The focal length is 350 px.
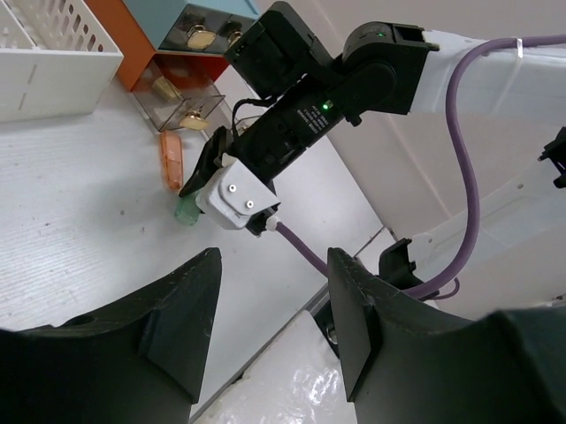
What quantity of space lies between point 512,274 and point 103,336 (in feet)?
2.753

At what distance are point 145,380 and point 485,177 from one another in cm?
76.9

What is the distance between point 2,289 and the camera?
0.855 feet

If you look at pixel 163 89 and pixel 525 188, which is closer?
pixel 525 188

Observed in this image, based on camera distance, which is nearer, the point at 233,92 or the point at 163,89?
the point at 163,89

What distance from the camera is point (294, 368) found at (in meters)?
0.424

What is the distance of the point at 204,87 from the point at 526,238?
451 mm

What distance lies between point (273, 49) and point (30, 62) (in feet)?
0.645

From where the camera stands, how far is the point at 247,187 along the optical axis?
275 millimetres

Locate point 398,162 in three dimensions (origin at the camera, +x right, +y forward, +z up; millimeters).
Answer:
(252, 771, 123)

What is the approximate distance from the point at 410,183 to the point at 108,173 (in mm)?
618

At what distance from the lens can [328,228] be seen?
2.073 ft

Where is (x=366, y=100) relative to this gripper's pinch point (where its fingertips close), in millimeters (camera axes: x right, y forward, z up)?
(73, 137, 113)

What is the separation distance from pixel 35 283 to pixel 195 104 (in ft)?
0.869

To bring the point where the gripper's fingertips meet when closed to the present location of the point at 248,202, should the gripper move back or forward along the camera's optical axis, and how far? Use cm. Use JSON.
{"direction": "forward", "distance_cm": 12.2}

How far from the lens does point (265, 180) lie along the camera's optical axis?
0.345m

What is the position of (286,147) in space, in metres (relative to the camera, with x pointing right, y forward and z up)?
(0.001, 0.324, 0.065)

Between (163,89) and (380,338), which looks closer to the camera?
(380,338)

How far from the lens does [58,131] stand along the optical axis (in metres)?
0.352

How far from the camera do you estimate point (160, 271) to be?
0.360 metres

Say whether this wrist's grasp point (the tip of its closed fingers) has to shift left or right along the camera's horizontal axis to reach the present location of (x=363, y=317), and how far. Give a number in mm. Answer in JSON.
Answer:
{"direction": "right", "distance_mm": 24}

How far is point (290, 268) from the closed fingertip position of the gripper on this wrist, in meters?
0.363

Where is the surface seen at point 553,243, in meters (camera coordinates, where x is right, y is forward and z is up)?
(0.523, 0.668, -0.052)

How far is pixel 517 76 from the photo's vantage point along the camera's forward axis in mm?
268

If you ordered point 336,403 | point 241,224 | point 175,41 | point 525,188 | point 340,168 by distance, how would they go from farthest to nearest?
point 340,168
point 336,403
point 175,41
point 525,188
point 241,224

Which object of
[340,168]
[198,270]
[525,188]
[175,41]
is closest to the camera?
[198,270]

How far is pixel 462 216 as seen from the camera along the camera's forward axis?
1.370 feet
